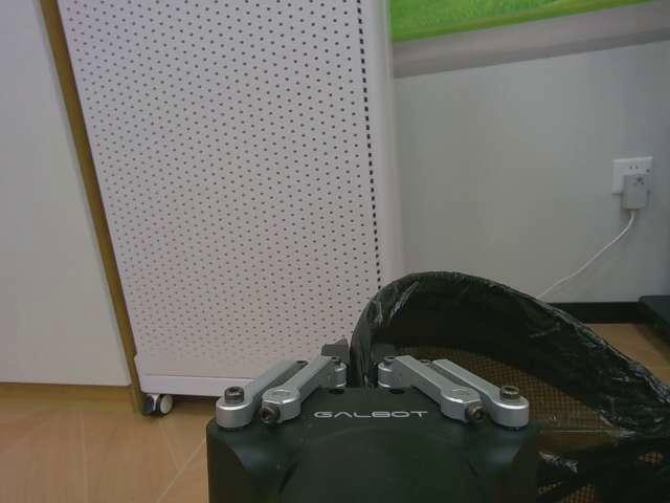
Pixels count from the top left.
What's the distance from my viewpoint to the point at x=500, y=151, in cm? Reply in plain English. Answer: 104.0 cm.
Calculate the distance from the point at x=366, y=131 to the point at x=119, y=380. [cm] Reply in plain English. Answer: Best guess: 71.7 cm.
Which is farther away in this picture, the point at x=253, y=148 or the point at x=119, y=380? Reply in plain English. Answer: The more distant is the point at x=119, y=380.
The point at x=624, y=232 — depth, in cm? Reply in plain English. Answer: Around 102.6 cm.
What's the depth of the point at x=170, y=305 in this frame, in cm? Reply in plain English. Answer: Somewhere near 79.3 cm.
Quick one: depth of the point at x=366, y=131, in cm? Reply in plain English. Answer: It's 63.2 cm away.
